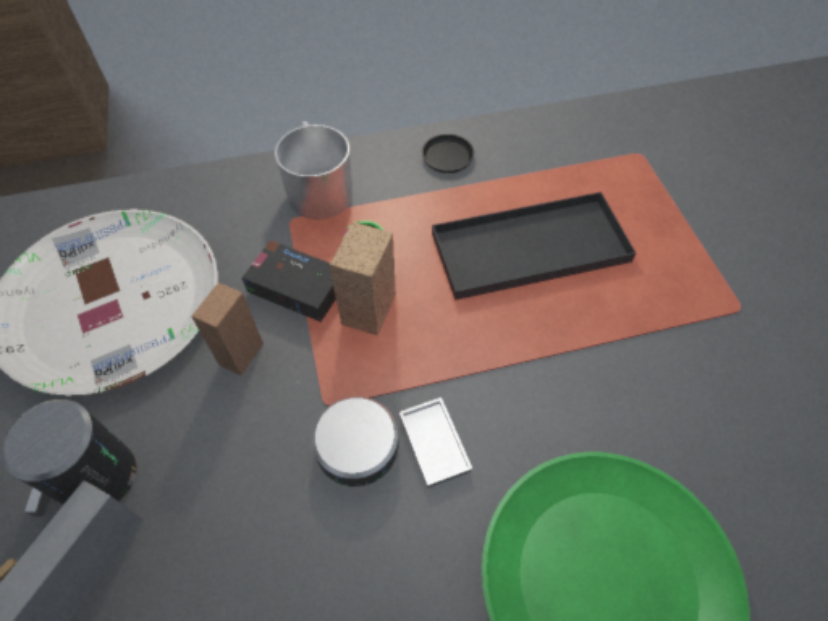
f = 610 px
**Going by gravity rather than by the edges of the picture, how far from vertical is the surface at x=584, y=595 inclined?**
Around 90 degrees.

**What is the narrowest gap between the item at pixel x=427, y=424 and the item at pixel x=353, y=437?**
Around 0.010 m.

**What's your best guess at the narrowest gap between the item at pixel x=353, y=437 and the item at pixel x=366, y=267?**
Around 0.089 m.

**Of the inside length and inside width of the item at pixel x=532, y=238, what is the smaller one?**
Around 0.101 m.

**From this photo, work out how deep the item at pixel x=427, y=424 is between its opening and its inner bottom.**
Around 0.011 m.

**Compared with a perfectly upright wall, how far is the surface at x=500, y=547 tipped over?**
Around 63 degrees.

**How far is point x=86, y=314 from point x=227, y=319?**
Around 0.229 m.

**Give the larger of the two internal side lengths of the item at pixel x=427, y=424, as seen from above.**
Around 0.077 m.

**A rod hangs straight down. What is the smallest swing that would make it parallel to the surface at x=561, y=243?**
Around 90 degrees.

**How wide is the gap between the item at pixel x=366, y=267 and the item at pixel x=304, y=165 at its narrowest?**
Around 0.114 m.

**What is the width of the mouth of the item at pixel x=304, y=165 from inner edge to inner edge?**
Around 0.087 m.

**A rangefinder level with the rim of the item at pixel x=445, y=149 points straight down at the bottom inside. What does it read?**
Around 0.009 m.

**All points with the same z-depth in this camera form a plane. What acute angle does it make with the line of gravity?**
Around 57 degrees.

